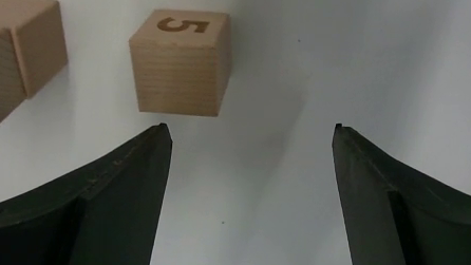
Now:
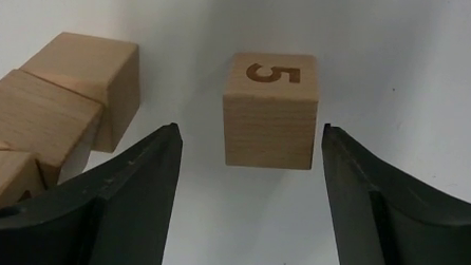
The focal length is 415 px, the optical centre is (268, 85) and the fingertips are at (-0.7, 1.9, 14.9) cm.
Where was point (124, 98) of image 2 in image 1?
[42, 47]
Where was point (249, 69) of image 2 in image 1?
[162, 21]
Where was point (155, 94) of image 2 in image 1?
[78, 46]
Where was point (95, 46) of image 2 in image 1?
[16, 2]
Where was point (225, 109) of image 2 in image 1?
[132, 54]
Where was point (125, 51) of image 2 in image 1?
[42, 5]
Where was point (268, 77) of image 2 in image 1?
[176, 28]
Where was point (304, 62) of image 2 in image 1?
[216, 17]
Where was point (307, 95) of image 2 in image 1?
[207, 42]
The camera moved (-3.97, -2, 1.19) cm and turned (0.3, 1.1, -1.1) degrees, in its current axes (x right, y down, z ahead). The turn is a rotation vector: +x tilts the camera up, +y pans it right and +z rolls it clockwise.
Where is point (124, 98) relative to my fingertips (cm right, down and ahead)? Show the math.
Match in image 1: (42, 47)
Lens distortion: small
With the camera's turn undone = (42, 47) rotated by (-0.3, -1.1, 1.1) degrees = (32, 44)
Parallax in x = 32 - 124 = -92 px
Pixels from centre = 32 - 268 = -236 px
Depth = (focal length * move right - pixels from centre * move ahead) / parallax = (415 * (-3.97) - (-236) * 1.19) / (-92) = (-1647.55 - (-280.84)) / (-92) = -1366.71 / (-92) = 14.9 cm
Right of the camera = (x - centre x) * depth / focal length = (124 - 268) * 14.9 / 415 = -5.2 cm
Down from the camera = (y - centre y) * depth / focal length = (98 - 85) * 14.9 / 415 = 0.5 cm
Offset = (right, down, depth) - fingertips = (-5.2, 0.5, 14.9) - (-0.7, 1.9, 14.9) = (-4.5, -1.4, 0.0) cm
Between the fingers? maybe
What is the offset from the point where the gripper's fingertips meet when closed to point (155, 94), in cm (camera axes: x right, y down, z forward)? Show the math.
Match in image 1: (78, 46)
Lens distortion: small
With the camera's turn undone = (78, 46) rotated by (-0.3, -1.1, 1.1) degrees = (69, 44)
Parallax in x = 69 - 155 = -86 px
Pixels from centre = 69 - 268 = -199 px
Depth = (focal length * move right - pixels from centre * move ahead) / parallax = (415 * (-3.97) - (-199) * 1.19) / (-86) = (-1647.55 - (-236.81)) / (-86) = -1410.74 / (-86) = 16.4 cm
Right of the camera = (x - centre x) * depth / focal length = (155 - 268) * 16.4 / 415 = -4.5 cm
Down from the camera = (y - centre y) * depth / focal length = (94 - 85) * 16.4 / 415 = 0.4 cm
Offset = (right, down, depth) - fingertips = (-4.5, 0.4, 16.4) - (-0.7, 1.9, 14.9) = (-3.8, -1.5, 1.5) cm
Between the fingers? no
